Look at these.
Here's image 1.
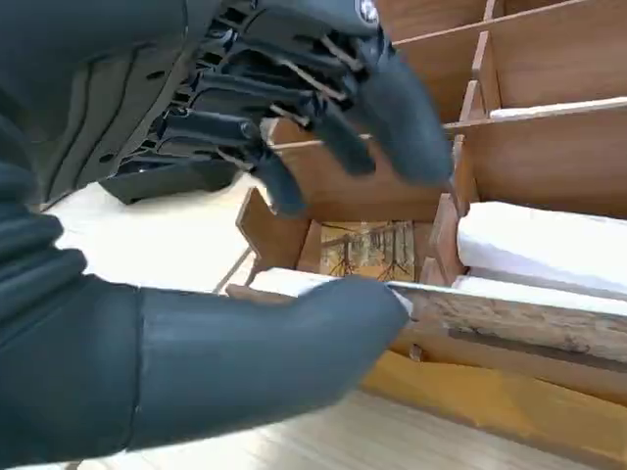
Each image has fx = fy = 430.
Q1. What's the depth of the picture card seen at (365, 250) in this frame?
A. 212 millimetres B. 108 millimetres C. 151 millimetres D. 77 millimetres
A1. A. 212 millimetres

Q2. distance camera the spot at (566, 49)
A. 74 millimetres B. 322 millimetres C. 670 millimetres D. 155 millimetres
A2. D. 155 millimetres

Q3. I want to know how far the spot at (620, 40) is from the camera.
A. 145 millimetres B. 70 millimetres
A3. A. 145 millimetres

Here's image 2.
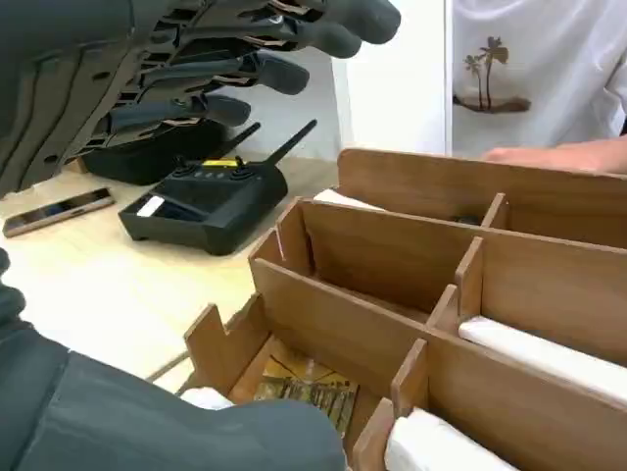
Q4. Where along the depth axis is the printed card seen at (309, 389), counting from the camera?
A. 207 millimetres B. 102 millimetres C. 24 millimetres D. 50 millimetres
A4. A. 207 millimetres

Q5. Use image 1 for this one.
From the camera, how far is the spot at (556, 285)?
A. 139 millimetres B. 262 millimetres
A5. A. 139 millimetres

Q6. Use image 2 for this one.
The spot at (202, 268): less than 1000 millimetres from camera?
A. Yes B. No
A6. A. Yes

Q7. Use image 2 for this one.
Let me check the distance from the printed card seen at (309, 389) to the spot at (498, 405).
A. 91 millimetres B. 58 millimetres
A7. A. 91 millimetres

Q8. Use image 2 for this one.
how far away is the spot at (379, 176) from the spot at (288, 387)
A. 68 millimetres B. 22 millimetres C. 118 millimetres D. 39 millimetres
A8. C. 118 millimetres

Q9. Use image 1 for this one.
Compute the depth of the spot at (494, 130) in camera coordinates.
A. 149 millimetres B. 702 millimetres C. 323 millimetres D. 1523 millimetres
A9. A. 149 millimetres

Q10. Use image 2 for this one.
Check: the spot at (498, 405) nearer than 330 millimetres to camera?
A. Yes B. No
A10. A. Yes

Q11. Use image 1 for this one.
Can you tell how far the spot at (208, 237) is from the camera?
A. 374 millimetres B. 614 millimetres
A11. A. 374 millimetres

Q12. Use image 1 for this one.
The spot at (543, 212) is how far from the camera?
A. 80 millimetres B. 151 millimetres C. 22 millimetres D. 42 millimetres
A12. B. 151 millimetres

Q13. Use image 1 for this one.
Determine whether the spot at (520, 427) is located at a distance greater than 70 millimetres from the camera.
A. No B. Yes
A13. B. Yes

